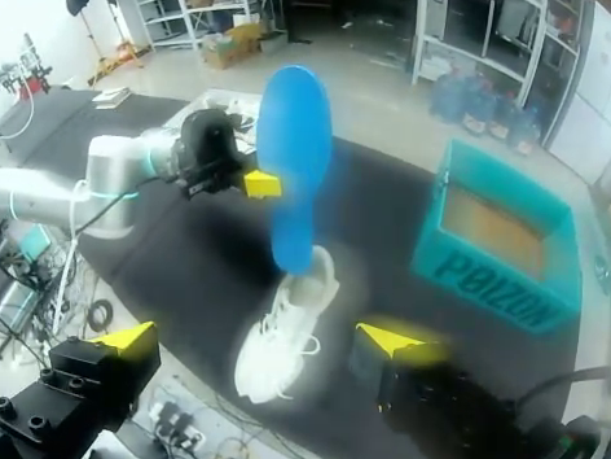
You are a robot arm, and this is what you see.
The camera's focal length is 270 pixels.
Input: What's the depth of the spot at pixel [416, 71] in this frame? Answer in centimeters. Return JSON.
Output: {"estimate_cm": 236}
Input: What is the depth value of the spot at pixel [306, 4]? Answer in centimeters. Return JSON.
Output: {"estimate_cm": 398}
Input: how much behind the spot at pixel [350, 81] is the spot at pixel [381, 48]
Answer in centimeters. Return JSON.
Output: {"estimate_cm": 54}
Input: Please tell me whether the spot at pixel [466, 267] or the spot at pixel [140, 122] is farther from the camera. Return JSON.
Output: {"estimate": "spot at pixel [140, 122]"}
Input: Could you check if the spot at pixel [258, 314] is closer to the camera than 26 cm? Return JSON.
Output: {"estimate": false}
